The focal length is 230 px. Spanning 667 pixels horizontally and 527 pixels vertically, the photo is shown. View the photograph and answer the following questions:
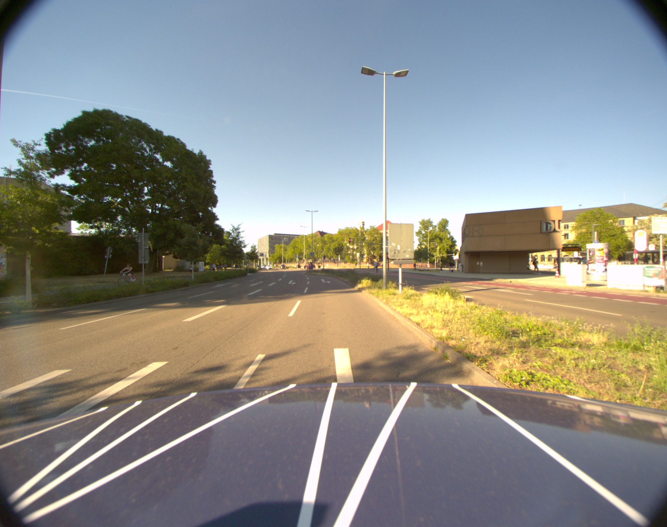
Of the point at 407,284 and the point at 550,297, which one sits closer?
the point at 550,297

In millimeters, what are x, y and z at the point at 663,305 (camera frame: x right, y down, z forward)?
(12034, 1427, 8572)

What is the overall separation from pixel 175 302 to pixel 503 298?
15618 mm

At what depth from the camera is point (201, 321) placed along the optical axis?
730cm

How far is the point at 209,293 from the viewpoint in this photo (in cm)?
1501

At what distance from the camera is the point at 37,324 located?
7.61 meters

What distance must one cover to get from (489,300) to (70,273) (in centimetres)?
4116

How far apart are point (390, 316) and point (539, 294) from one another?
32.5ft

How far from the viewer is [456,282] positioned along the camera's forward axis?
19246mm

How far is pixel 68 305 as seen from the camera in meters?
10.3

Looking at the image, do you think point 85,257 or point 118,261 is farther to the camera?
point 118,261

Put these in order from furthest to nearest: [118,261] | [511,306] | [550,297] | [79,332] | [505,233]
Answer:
[118,261]
[505,233]
[550,297]
[511,306]
[79,332]

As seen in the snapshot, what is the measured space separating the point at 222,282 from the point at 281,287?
32.3 feet

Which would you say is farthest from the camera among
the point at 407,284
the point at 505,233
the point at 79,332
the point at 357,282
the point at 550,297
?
the point at 505,233

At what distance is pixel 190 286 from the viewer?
18497 mm

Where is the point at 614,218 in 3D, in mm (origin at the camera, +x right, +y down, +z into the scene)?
(92218, -15772, 77282)

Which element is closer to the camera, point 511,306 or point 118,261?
point 511,306

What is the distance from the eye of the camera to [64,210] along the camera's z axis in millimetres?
9480

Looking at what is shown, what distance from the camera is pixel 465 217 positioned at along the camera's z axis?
101ft

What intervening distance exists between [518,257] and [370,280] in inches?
1008

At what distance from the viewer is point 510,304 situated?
949 centimetres

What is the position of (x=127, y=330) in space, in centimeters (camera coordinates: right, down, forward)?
(-576, 179, 651)

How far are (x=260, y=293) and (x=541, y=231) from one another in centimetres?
3052
